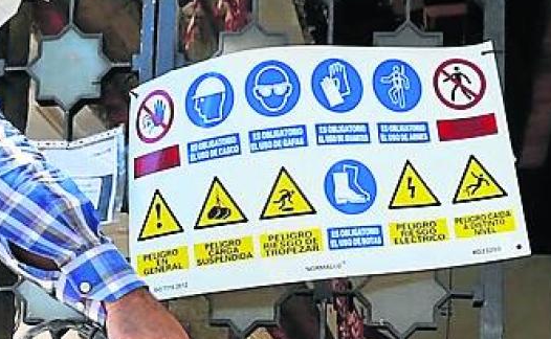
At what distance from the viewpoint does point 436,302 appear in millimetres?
3061

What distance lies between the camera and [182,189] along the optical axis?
312cm

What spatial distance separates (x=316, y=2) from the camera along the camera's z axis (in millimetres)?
5168

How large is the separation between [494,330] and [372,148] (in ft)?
1.58

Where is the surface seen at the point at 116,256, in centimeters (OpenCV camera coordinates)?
(-24, 13, 210)

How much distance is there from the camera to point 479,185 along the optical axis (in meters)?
3.05

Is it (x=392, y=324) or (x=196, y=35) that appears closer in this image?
(x=392, y=324)

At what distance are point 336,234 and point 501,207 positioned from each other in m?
0.36

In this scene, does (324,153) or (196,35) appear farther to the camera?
(196,35)

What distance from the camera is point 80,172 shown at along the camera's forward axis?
3.24m

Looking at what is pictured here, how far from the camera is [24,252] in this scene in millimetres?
2094

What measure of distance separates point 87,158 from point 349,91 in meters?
0.64

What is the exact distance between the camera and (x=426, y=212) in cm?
303

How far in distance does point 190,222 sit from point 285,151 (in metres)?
0.27

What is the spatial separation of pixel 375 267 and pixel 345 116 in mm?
349

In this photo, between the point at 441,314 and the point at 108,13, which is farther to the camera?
the point at 108,13

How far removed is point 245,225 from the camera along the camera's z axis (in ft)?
10.0

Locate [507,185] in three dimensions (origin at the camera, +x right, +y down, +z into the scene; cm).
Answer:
(51, 4, 304)

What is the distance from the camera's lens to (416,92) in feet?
10.2

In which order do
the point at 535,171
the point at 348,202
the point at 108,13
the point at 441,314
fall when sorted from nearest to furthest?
the point at 348,202 < the point at 441,314 < the point at 108,13 < the point at 535,171

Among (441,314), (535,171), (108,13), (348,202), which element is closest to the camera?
(348,202)

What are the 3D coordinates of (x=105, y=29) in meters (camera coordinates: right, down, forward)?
(-0.60, -0.49, 4.83)

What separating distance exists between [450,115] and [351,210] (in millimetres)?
313
